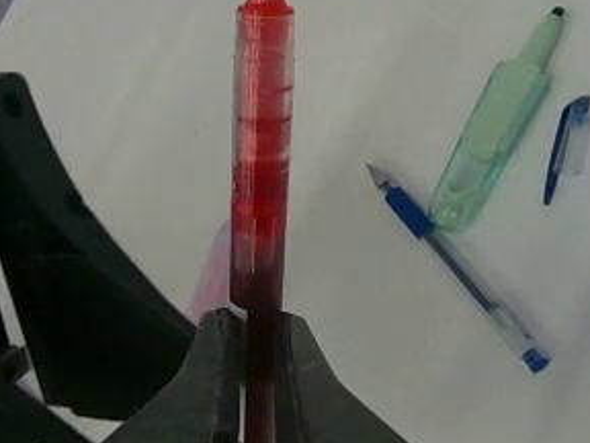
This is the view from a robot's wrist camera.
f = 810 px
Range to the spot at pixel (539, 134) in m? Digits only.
0.366

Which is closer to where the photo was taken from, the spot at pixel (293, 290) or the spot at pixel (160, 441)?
spot at pixel (160, 441)

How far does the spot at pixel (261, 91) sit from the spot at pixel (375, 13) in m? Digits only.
0.331

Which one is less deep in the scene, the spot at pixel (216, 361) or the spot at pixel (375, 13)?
spot at pixel (216, 361)

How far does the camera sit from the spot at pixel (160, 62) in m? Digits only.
0.545

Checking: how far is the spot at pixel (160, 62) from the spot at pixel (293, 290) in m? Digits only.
0.211

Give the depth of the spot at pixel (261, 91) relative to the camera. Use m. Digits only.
0.133

